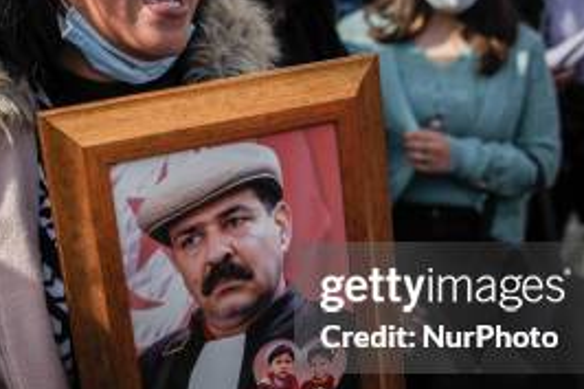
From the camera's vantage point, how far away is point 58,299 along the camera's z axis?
131 cm

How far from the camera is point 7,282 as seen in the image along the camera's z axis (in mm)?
1211

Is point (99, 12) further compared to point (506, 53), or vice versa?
point (506, 53)

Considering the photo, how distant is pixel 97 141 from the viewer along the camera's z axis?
110 centimetres

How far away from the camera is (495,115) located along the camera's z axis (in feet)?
8.79

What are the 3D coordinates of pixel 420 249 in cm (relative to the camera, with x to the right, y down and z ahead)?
(31, 13, 240)

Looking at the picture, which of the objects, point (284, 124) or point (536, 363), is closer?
point (284, 124)

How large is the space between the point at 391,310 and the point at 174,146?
390 millimetres

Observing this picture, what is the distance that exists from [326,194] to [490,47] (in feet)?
5.21

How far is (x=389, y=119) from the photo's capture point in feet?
8.67

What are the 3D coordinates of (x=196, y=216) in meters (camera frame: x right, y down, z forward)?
(-0.12, 0.03, 1.18)

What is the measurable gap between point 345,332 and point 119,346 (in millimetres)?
303

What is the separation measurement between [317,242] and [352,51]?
1669 mm

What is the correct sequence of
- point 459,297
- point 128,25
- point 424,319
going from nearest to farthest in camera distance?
point 128,25
point 424,319
point 459,297

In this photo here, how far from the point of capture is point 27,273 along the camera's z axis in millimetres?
1218

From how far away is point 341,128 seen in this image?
122cm

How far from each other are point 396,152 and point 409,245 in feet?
1.24

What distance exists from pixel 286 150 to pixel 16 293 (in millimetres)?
399

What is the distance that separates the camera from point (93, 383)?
119 cm

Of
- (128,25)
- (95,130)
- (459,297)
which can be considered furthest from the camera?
(459,297)

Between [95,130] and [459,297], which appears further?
[459,297]

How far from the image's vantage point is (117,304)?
45.7 inches

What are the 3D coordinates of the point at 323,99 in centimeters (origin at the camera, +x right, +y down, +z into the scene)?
(4, -12, 120)
